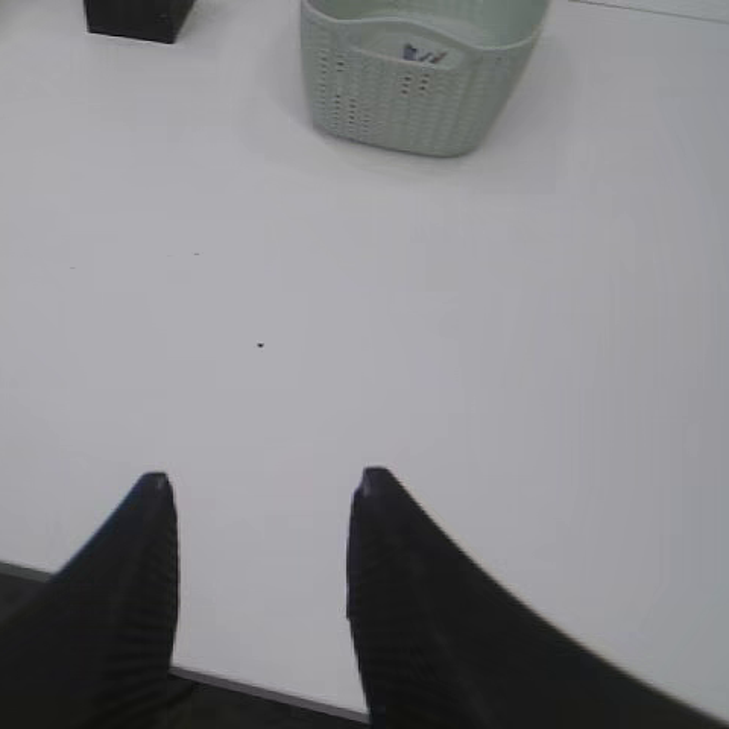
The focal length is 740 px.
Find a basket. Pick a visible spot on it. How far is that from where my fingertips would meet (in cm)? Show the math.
Where the fingertips would meet: at (259, 491), depth ≈ 12.1 cm
Basket: at (418, 76), depth ≈ 45.2 cm
Ahead = object depth − fingertip depth = 45.2 − 12.1 = 33.1 cm
Right of the fingertips ≈ 9.3 cm
Down from the fingertips ≈ -18.2 cm
Straight-line distance = √(ahead² + right² + down²) = √(33.1² + 9.3² + (-18.2)²) = 38.9 cm
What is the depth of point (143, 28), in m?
0.581
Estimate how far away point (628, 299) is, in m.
0.439
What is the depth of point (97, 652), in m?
0.071
